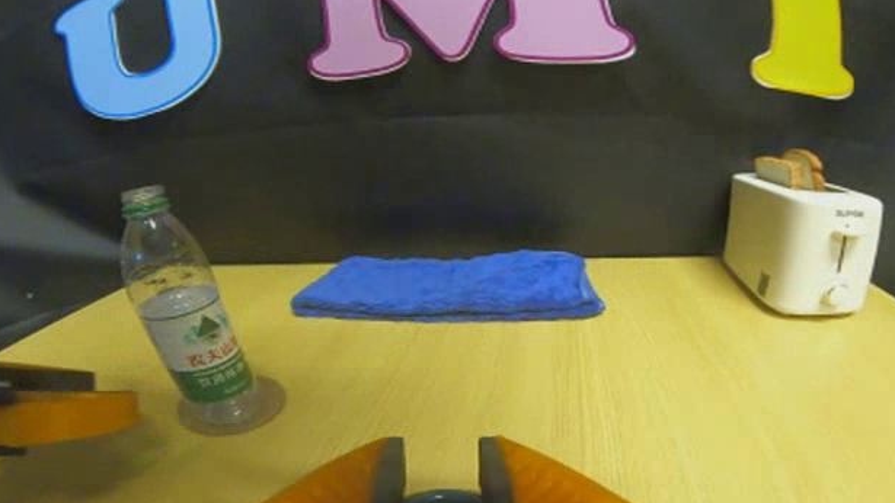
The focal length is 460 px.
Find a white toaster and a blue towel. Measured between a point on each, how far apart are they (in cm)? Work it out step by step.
White toaster: pixel (801, 231), depth ~ 36.7 cm
Blue towel: pixel (515, 287), depth ~ 53.9 cm
Difference in the image plane ~ 28.6 cm
Depth difference = 53.9 - 36.7 = 17.2 cm
Distance = sqrt(difference in the image plane**2 + depth difference**2) = sqrt(28.6**2 + 17.2**2) = 33.4 cm
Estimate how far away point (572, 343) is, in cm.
43.7
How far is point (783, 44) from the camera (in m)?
0.418
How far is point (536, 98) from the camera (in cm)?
53.2
